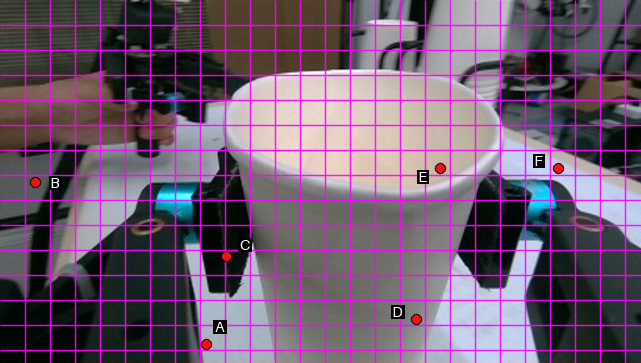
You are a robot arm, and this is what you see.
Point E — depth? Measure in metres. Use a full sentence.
The camera is separated from point E by 0.094 meters.
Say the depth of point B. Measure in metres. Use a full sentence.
In this image, the depth of point B is roughly 1.428 meters.
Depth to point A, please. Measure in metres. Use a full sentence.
Measured from the camera, point A is 0.194 meters away.
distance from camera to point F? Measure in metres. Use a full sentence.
The estimated depth of point F from the camera is 0.374 meters.
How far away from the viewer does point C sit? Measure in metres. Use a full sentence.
By my estimate, point C is 0.079 meters from the camera.
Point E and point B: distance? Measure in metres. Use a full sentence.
As the crow flies, point E to point B is 1.850 meters.
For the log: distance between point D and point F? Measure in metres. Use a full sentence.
Going straight from point D to point F covers 0.389 meters.
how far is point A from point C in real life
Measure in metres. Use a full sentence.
Taking depth into account, point C and point A are 0.146 meters apart.
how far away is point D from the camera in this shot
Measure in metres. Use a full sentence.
By my estimate, point D is 0.080 meters from the camera.
